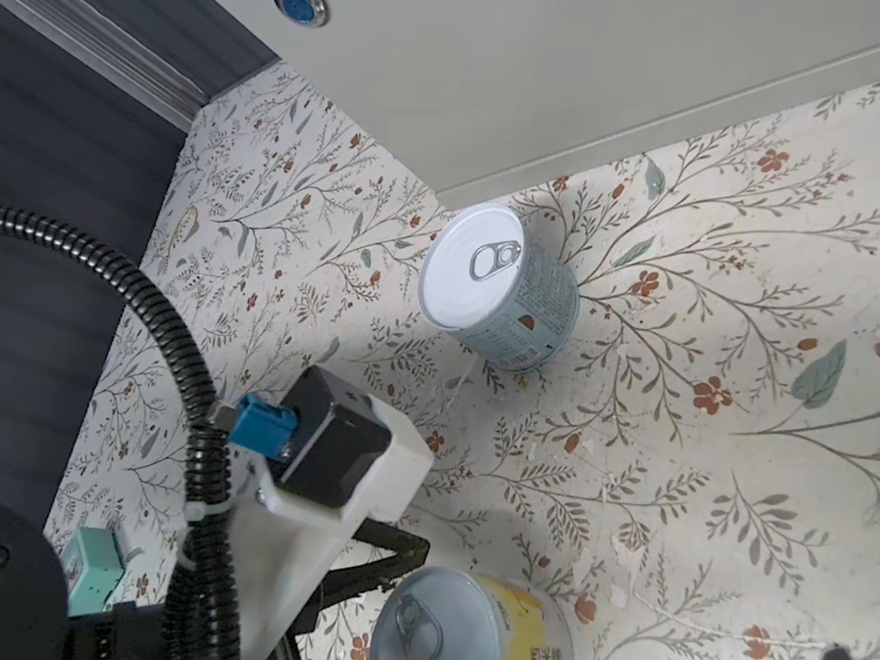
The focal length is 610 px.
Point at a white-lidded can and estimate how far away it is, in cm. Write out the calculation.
Pixel: (499, 296)
Edge pixels: (440, 234), (555, 350)
Size in pixels = √((555 - 440)² + (350 - 234)²) = 163 px
True size ≈ 9.3 cm
Depth = focal length · true size / size in pixels = 610 · 9.3 / 163 = 34.8 cm
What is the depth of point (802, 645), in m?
0.243
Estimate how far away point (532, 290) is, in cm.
32.9
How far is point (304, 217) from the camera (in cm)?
58.7
